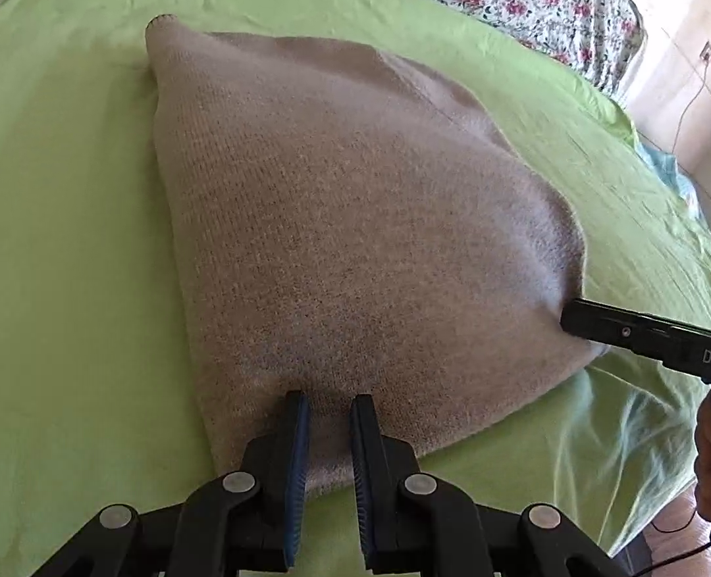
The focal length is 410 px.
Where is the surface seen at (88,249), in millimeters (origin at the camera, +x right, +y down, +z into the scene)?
(-121, -18, 156)

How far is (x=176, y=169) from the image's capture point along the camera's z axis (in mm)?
156

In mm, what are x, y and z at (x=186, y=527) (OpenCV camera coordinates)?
(-30, 43, 60)

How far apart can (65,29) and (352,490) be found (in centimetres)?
48.9

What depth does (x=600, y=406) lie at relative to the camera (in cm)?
21.4

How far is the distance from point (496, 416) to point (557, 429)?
2.29 inches

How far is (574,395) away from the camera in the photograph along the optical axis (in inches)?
8.34

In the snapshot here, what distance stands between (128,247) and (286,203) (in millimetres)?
81

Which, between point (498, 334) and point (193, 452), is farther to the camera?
point (498, 334)

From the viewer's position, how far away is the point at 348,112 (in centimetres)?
20.3

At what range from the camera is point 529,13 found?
67.1cm

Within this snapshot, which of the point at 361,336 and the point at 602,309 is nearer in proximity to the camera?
the point at 361,336

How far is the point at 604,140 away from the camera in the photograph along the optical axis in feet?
2.26

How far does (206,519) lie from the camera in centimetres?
6.3

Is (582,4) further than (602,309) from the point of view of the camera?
Yes

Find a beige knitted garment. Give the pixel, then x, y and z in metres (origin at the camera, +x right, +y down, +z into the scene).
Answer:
(336, 227), at (-0.007, -0.023, 0.151)

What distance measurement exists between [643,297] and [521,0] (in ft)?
2.29

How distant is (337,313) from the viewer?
137 millimetres
